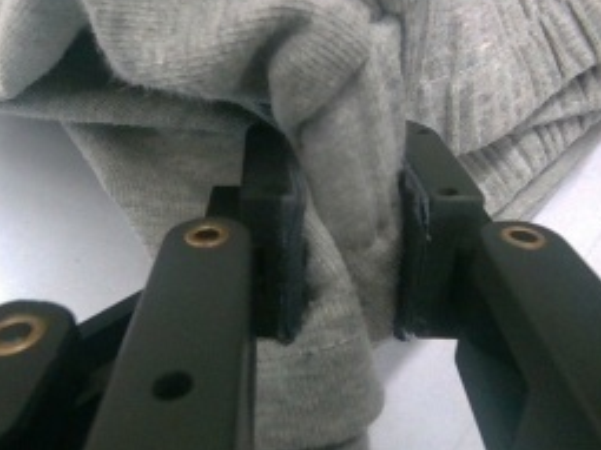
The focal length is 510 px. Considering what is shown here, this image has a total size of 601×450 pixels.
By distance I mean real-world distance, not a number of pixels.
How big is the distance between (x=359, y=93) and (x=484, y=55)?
2.51 inches

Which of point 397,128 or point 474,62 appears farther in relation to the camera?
point 474,62

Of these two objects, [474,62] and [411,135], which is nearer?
[411,135]

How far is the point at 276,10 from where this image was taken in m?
0.077

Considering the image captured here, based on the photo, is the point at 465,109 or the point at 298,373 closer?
the point at 298,373

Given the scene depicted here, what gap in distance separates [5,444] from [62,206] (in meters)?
0.106

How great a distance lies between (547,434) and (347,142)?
0.053 m

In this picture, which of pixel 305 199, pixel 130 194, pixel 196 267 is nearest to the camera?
pixel 196 267

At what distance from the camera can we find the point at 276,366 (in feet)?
0.294

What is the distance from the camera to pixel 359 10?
0.081m

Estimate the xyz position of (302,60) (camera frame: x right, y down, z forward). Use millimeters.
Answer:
(0, -26, 80)

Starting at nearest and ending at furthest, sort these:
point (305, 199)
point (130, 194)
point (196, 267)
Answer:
point (196, 267)
point (305, 199)
point (130, 194)

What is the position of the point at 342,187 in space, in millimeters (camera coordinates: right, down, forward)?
(8, -7, 92)

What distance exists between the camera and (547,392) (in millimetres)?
59

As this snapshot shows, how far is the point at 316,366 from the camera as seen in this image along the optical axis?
0.295 feet

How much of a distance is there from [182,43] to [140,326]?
0.148ft

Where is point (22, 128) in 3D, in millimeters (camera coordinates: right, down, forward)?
(-81, -28, 149)

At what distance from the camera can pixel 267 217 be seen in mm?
83

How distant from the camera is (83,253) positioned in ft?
0.468

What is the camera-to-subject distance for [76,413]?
2.54 inches

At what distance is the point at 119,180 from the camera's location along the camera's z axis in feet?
0.370

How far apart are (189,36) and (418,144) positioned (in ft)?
0.165

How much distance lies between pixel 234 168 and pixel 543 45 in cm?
9.6
